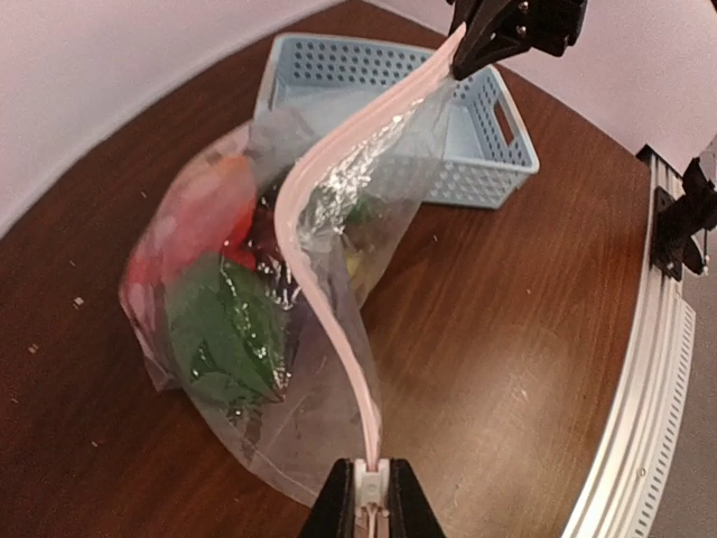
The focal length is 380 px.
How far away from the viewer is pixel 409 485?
76 millimetres

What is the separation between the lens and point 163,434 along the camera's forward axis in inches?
10.61

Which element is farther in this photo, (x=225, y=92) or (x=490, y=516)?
(x=225, y=92)

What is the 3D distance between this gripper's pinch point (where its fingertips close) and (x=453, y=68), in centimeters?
19.2

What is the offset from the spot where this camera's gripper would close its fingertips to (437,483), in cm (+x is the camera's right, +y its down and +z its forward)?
(5.8, 12.2, 19.7)

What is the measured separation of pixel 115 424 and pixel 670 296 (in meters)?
0.69

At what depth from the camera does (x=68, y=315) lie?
11.55 inches

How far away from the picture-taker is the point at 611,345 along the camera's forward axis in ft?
1.24

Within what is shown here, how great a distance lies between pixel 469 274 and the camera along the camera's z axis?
1.268 feet

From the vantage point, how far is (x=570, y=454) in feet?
1.04

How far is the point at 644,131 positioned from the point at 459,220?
524mm

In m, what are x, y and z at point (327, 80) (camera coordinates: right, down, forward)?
(-0.054, -0.263, 0.446)

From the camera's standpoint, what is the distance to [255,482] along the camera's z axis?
0.878ft

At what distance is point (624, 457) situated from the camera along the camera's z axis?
0.32 metres

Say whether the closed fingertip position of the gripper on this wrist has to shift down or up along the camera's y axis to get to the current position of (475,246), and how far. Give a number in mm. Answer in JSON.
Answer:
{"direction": "up", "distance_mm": 91}

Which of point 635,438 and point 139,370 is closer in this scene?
point 139,370

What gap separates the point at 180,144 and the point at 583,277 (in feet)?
1.71

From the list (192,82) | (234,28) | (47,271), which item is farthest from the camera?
(234,28)

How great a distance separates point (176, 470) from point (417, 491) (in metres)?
0.28

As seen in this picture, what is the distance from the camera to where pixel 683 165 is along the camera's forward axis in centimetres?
56.4

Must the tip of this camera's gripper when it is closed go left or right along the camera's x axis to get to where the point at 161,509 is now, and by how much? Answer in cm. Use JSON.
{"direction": "left", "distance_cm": 17.3}

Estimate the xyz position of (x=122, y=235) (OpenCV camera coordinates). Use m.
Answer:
(-0.261, -0.047, 0.340)

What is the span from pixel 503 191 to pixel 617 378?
254mm

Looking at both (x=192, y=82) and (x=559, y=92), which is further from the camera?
(x=559, y=92)

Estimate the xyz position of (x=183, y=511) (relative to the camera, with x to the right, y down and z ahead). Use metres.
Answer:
(-0.153, 0.190, 0.245)

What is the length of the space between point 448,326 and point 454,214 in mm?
136

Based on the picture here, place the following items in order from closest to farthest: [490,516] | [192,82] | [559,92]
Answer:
[490,516]
[192,82]
[559,92]
